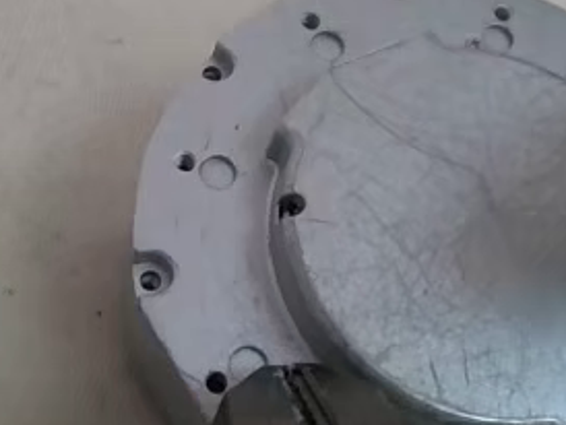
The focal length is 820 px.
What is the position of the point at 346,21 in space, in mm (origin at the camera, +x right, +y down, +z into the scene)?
(9, -29, 131)

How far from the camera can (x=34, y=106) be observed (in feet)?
0.490

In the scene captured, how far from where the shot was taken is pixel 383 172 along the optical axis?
0.388ft

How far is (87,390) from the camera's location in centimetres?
12.3

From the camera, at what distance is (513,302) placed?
11.4 centimetres

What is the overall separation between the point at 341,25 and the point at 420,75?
0.047ft

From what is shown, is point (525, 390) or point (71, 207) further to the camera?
point (71, 207)

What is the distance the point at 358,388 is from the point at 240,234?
0.034 metres

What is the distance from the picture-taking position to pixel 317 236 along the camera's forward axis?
0.111m

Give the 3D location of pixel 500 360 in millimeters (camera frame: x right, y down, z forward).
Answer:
(29, 20, 110)

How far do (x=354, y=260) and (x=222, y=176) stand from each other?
2.3 centimetres

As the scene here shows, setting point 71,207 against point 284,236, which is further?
point 71,207

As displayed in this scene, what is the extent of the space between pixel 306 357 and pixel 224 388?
0.040 ft

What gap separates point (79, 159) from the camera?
0.147 metres

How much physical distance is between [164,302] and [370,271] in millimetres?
28

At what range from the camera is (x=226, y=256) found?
111 mm

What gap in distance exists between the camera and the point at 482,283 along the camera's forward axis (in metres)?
0.114

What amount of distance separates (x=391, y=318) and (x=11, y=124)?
79mm

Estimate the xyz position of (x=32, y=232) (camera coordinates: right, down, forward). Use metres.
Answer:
(-0.042, 0.003, 0.135)

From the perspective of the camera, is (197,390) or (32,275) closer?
(197,390)

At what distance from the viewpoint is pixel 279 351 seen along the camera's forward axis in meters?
0.106
